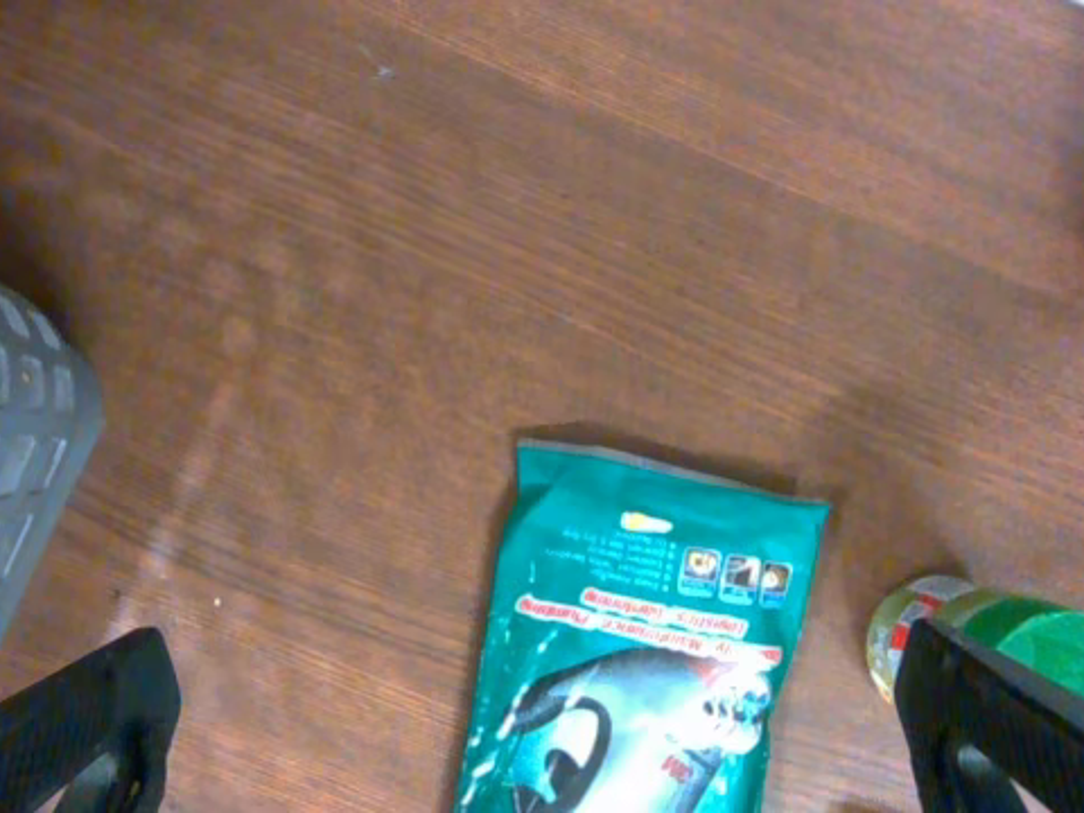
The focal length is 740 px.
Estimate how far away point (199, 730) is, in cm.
32.0
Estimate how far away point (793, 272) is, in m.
0.351
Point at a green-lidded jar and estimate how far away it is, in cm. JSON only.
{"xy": [1069, 644], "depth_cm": 25.7}
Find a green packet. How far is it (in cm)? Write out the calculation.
Pixel: (658, 556)
Edges: (489, 622), (784, 676)
Span in pixels = sqrt((784 - 489)^2 + (676 - 622)^2) = 300 px
Actual span ≈ 12.9 cm
Depth = focal length * actual span / span in pixels = 740 * 12.9 / 300 = 31.8 cm
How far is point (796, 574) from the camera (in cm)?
31.8
